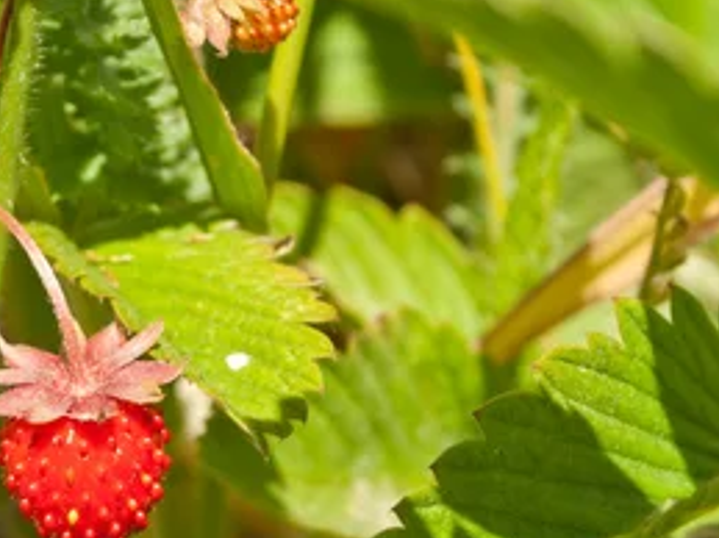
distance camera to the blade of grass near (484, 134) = 23.9cm.
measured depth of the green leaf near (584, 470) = 18.2cm.
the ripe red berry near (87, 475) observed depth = 17.2cm.
